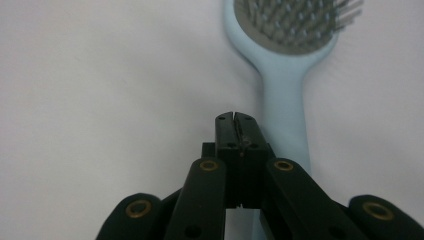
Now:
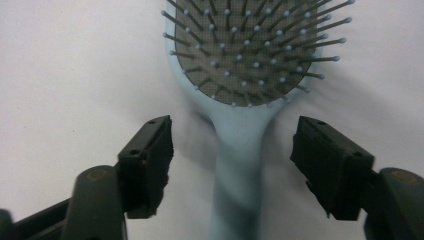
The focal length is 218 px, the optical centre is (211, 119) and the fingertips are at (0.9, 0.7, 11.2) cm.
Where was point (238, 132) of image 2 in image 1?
[283, 77]
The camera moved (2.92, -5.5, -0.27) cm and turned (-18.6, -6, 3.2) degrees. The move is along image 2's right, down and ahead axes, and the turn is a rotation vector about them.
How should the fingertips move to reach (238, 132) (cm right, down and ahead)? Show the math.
In image 1: (283, 77)
Lens distortion: small
Without the rotation = (283, 77) rotated by (18.6, 6, -3.2) degrees = (316, -14)
Shift in y = -14 − 132 = -146 px
Pixels from centre = -14 − 119 = -133 px
Depth = (focal length × move down − pixels from centre × move ahead) / shift = (218 × (-5.5) − (-133) × (-0.27)) / (-146) = (-1199 − 35.91) / (-146) = -1234.91 / (-146) = 8.5 cm
Right of the camera = (x − centre x) × depth / focal length = (238 − 211) × 8.5 / 218 = 1.1 cm
Down from the camera = (y − centre y) × depth / focal length = (132 − 119) × 8.5 / 218 = 0.5 cm
From the fingertips = (right, down, depth) − fingertips = (1.1, 0.5, 8.5) − (0.9, 0.7, 11.2) = (0.2, -0.2, -2.7) cm
Would the fingertips close on that exact spot? maybe
